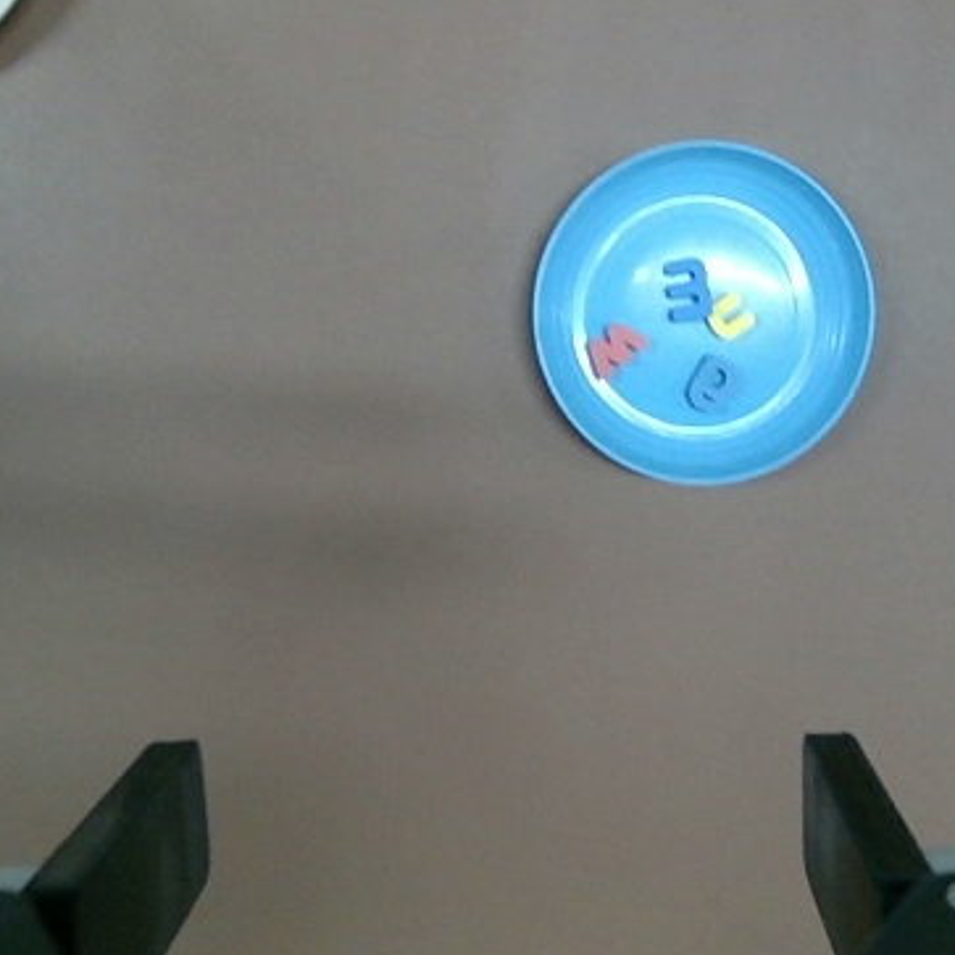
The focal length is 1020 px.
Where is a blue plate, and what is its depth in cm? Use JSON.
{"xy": [706, 309], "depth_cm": 60.5}
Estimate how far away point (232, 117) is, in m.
0.598
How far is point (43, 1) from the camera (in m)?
0.592
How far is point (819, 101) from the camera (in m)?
0.602
